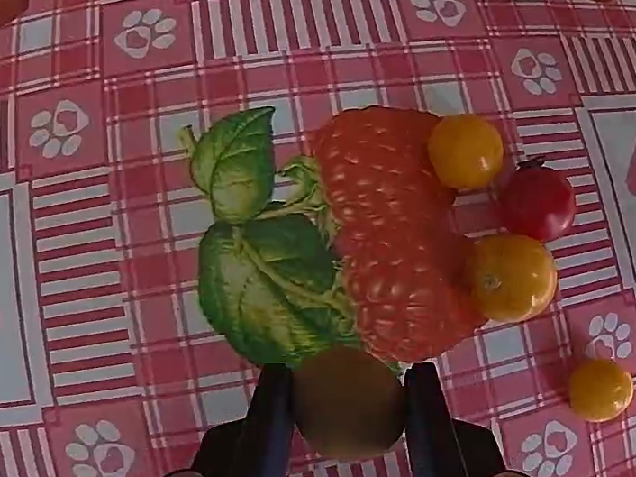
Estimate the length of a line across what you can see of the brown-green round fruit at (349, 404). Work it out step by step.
Real span ≈ 2.5 cm
Endpoints: (345, 347), (353, 461)
Span in pixels = √((353 − 345)² + (461 − 347)²) = 114 px
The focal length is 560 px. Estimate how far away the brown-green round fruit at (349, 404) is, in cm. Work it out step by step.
Distance = focal length × real span ÷ span in pixels = 560 × 2.5 ÷ 114 = 12.3 cm
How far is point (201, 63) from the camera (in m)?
0.16
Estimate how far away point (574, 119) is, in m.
0.18
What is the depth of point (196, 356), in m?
0.14
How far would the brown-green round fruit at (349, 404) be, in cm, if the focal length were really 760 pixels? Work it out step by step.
Distance = focal length × real span ÷ span in pixels = 760 × 2.5 ÷ 114 = 16.7 cm
